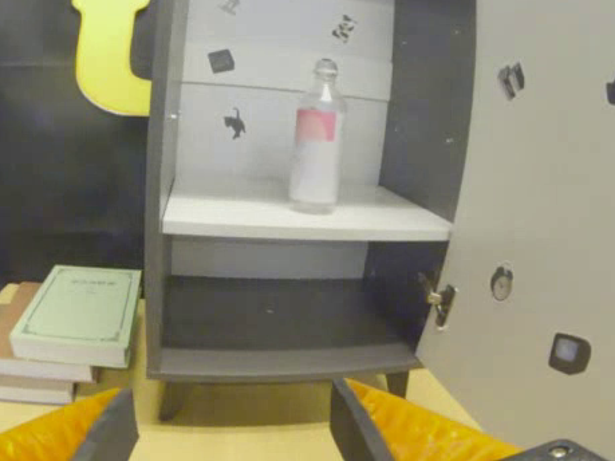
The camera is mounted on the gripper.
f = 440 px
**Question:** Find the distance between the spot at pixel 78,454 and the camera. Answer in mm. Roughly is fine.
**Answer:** Around 92 millimetres

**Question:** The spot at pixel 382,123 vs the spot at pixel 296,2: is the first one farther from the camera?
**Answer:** Yes

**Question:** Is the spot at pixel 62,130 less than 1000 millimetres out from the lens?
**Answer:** Yes

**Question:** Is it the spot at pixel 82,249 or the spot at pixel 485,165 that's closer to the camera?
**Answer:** The spot at pixel 485,165

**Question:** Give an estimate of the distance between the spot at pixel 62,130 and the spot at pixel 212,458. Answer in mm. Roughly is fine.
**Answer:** Around 738 millimetres

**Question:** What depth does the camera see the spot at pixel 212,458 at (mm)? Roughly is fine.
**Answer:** Around 499 millimetres

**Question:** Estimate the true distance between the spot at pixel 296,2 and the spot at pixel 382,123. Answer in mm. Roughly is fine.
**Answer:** Around 290 millimetres

